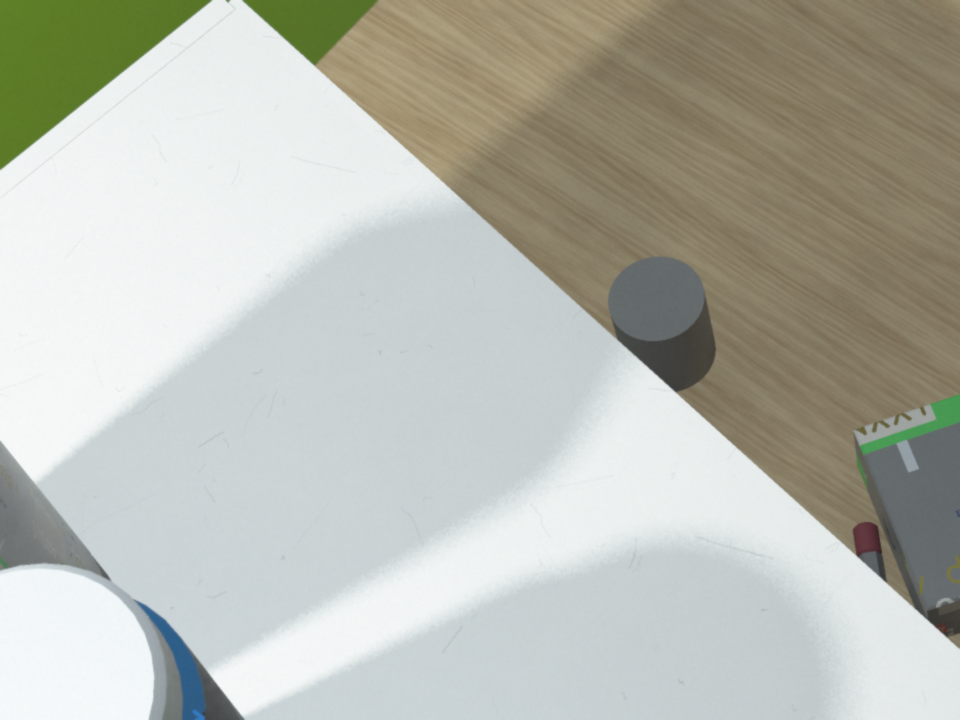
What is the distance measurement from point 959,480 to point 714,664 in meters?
0.257

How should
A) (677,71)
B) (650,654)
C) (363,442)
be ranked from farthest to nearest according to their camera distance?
(677,71)
(363,442)
(650,654)

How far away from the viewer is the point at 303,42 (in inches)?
62.50

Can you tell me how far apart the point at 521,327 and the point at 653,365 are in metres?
0.237

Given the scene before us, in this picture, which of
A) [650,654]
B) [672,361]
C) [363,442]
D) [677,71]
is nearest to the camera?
[650,654]

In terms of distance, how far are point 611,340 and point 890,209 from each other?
30.4 cm

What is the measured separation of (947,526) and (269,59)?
0.283 metres

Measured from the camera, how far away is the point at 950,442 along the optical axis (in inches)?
32.75

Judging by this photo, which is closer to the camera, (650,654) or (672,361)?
(650,654)

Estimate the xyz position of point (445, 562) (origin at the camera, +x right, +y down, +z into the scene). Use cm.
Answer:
(-0.9, 5.1, 61.8)

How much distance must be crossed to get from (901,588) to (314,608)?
0.959ft

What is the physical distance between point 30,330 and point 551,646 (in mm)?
178

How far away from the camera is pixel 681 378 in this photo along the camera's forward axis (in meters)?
0.887

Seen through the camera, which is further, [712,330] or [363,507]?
[712,330]

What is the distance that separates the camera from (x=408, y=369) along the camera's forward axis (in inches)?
25.48

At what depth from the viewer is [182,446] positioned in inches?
25.54

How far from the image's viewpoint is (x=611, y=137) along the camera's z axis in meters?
0.953

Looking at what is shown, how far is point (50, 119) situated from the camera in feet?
4.702

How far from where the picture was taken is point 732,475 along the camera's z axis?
2.018 feet

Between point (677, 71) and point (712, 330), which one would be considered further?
point (677, 71)

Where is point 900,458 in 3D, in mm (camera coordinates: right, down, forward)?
(143, 34, 833)

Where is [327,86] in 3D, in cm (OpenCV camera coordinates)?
(-4.3, -7.8, 69.6)

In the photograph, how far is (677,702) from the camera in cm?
59.0
